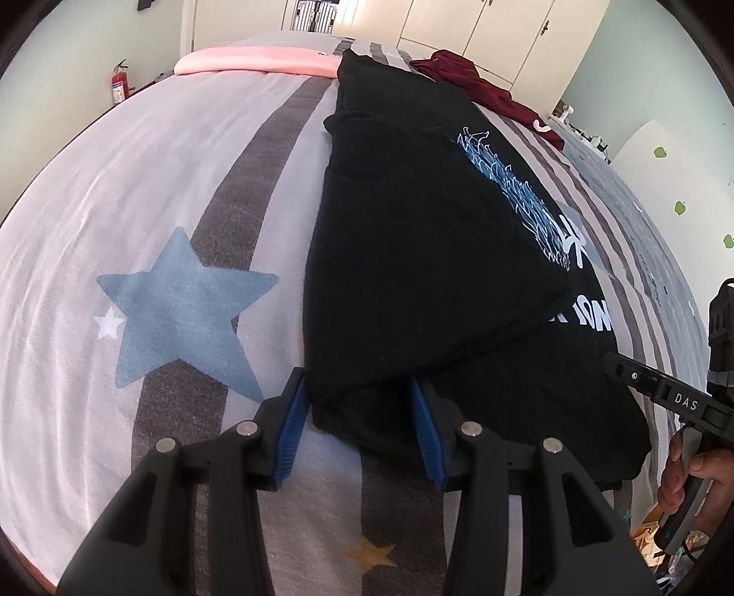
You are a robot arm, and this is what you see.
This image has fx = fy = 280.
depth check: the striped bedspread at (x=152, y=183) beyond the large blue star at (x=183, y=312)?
Yes.
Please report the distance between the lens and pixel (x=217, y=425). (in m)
0.090
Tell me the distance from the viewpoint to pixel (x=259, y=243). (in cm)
13.8
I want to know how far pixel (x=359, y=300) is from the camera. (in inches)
4.9
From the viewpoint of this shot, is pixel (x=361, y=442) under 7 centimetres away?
No.
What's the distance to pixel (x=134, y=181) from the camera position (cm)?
14.2
